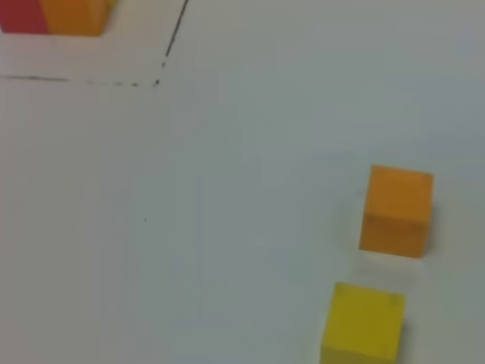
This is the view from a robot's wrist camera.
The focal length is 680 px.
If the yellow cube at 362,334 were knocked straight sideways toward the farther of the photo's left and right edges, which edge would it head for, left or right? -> left
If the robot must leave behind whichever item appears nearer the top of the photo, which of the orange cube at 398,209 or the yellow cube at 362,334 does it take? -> the yellow cube
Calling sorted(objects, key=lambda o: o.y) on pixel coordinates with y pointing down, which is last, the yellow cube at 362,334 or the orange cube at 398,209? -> the yellow cube
